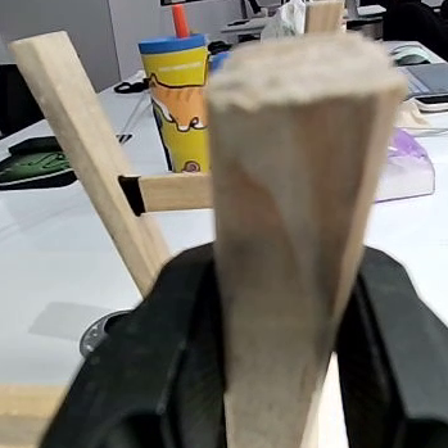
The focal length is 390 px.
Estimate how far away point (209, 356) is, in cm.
6.9
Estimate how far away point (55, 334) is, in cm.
35.0
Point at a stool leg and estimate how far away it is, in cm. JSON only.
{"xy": [283, 167], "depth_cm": 5.8}
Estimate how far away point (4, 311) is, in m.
0.387
